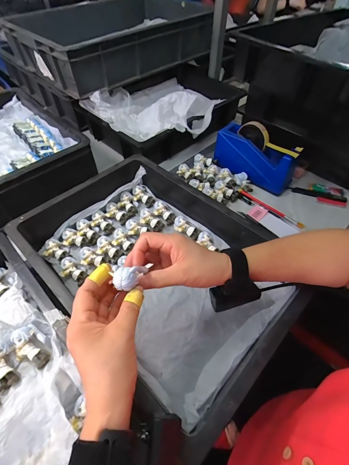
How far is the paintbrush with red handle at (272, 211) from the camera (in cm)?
56.2
